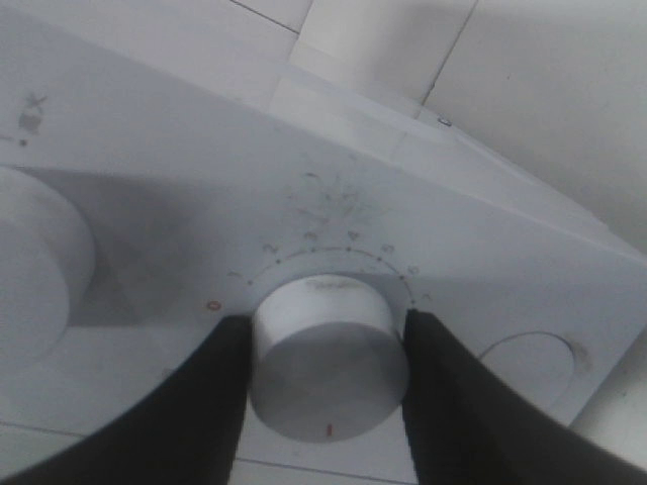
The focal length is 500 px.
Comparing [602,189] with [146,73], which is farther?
[602,189]

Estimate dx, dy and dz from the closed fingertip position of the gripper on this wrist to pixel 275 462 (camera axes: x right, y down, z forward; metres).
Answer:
(-0.014, 0.036, 0.024)

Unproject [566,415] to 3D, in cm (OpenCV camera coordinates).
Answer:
(7.4, 5.9, 15.6)

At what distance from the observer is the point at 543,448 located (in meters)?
0.07

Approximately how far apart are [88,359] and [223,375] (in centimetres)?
4.4

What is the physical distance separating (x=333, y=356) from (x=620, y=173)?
150 millimetres

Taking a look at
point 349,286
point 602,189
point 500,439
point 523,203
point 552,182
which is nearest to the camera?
point 500,439

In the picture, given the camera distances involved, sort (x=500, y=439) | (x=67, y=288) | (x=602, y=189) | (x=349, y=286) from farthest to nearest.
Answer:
(x=602, y=189), (x=349, y=286), (x=67, y=288), (x=500, y=439)

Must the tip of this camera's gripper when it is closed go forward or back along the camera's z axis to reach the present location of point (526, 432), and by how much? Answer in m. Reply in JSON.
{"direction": "back", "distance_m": 0.049}

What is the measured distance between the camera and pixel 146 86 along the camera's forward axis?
95 millimetres

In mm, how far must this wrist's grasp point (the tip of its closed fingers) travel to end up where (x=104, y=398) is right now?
55

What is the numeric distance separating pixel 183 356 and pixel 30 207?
2.00 inches

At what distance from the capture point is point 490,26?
1.067 feet

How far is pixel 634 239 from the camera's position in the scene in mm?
180

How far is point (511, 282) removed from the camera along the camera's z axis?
0.425ft

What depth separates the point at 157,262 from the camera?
0.11 meters

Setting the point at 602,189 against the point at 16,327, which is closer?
the point at 16,327

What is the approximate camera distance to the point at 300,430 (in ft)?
0.37

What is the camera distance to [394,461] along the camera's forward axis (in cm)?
15.2

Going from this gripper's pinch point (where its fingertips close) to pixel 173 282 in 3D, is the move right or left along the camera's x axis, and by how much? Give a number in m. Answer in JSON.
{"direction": "left", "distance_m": 0.034}

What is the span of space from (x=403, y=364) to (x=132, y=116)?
7.5cm

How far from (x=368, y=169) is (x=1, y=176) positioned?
71 mm

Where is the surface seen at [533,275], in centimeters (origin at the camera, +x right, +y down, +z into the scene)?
(5.3, 1.3, 13.0)

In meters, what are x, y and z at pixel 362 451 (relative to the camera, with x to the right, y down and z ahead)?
(0.011, 0.066, 0.148)

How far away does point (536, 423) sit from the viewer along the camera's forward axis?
0.07 m

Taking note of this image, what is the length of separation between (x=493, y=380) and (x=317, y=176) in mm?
52

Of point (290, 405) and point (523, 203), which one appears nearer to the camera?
point (290, 405)
